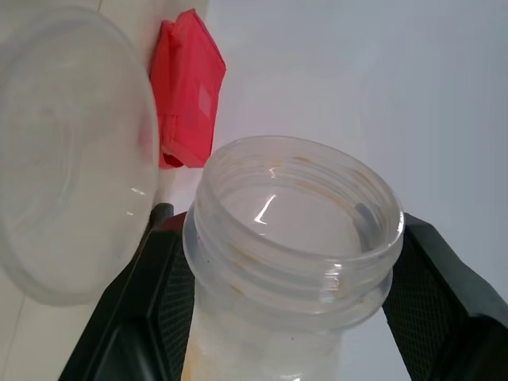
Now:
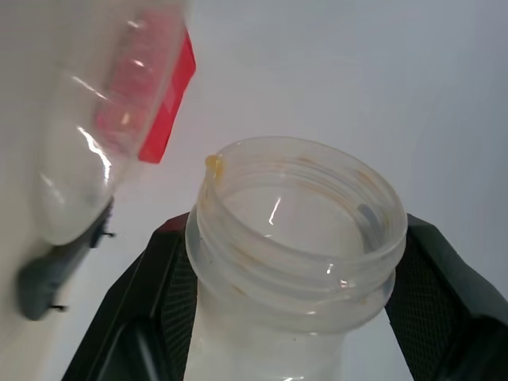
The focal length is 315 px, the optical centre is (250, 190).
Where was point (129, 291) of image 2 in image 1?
on the gripper
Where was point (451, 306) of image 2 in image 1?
on the gripper
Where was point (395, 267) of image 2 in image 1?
on the gripper
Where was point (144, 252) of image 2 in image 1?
on the gripper
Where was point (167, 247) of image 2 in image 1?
on the gripper
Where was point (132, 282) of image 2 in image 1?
on the gripper
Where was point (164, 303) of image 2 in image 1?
on the gripper
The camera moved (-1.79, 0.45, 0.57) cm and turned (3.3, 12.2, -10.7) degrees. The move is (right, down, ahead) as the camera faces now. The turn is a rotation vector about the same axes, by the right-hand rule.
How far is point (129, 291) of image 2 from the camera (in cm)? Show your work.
Match in image 1: it moves with the camera, so can't triangulate
Estimated depth ≈ 6.2 cm
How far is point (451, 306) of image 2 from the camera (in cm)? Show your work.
Match in image 1: it moves with the camera, so can't triangulate
Estimated depth ≈ 6.2 cm
